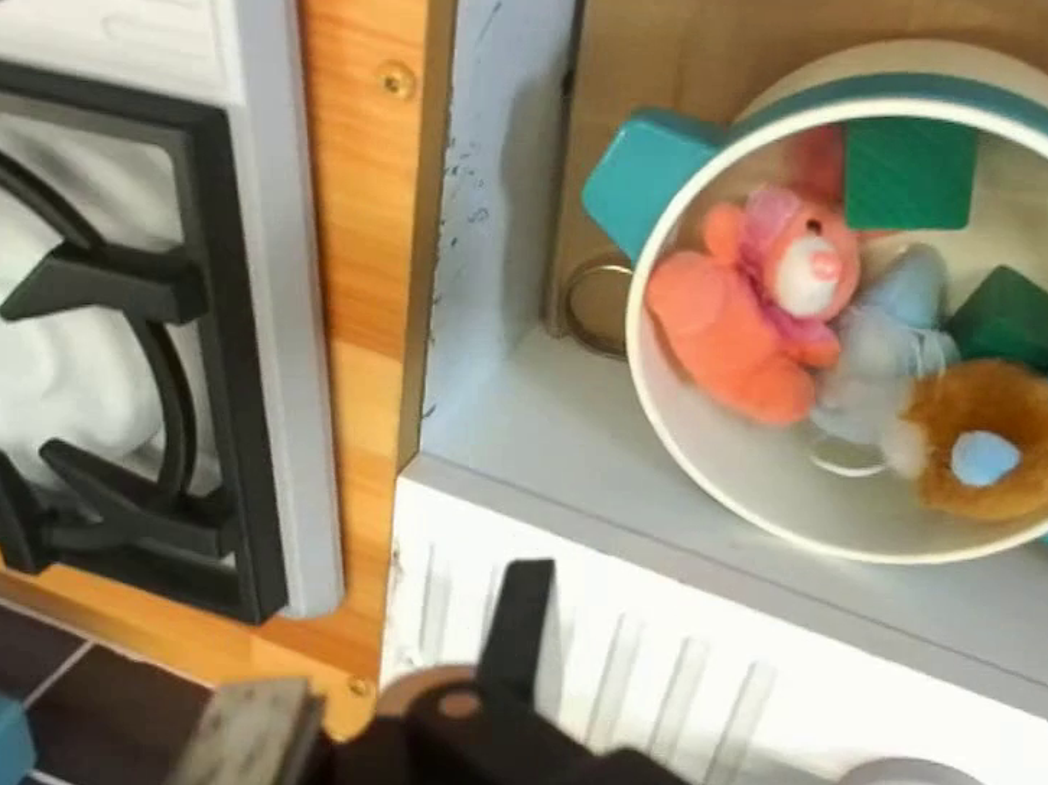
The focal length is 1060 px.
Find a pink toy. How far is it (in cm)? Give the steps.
Position in the image: (744, 296)
Edge pixels: (707, 390), (803, 197)
Apparent size = √((803 − 707)² + (390 − 197)²) = 216 px
True size ≈ 5.2 cm
Depth = focal length × true size / apparent size = 1060 × 5.2 / 216 = 25.5 cm
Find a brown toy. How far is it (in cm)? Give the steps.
Position in the image: (988, 440)
Edge pixels: (946, 369), (1024, 516)
Apparent size = √((1024 − 946)² + (516 − 369)²) = 166 px
True size ≈ 4.0 cm
Depth = focal length × true size / apparent size = 1060 × 4.0 / 166 = 25.5 cm
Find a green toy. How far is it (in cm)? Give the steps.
Position in the image: (911, 156)
Edge pixels: (845, 174), (973, 174)
Apparent size = 973 − 845 = 128 px
True size ≈ 3.0 cm
Depth = focal length × true size / apparent size = 1060 × 3.0 / 128 = 24.8 cm
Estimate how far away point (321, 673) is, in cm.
32.8
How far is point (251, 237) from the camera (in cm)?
22.4
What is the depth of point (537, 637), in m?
0.130
